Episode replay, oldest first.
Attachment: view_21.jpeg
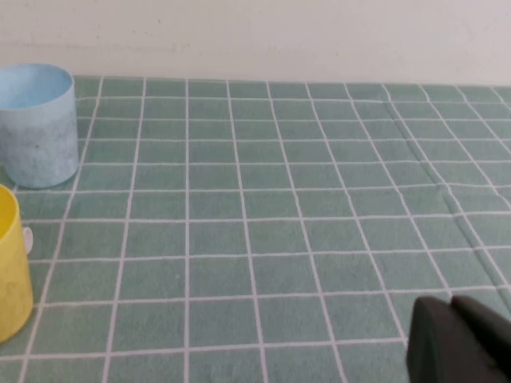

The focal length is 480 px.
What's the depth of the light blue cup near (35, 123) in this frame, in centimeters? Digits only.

37.4

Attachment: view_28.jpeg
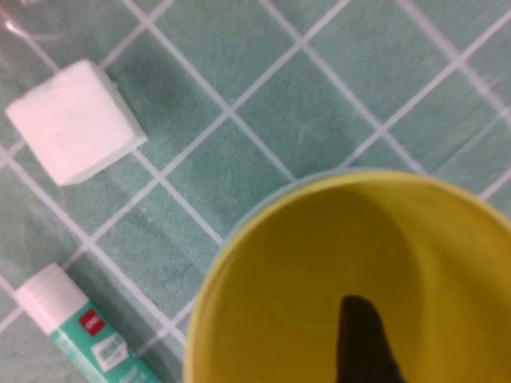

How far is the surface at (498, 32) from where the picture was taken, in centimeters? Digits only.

20.7

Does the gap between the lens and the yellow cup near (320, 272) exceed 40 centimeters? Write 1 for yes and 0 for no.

0

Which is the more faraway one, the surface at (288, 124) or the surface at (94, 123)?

surface at (288, 124)

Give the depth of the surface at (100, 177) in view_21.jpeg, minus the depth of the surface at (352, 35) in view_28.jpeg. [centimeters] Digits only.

24.0

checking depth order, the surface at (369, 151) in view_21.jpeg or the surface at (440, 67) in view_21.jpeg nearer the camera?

surface at (369, 151) in view_21.jpeg

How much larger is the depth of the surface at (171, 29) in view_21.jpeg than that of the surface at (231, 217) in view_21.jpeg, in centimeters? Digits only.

15.0

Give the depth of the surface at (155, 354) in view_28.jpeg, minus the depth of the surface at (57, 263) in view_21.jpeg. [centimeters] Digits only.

-14.7

